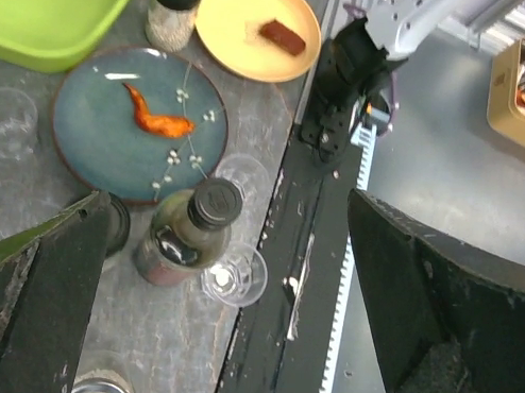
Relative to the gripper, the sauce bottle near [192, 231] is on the left.
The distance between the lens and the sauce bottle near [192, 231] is 27.7 cm.
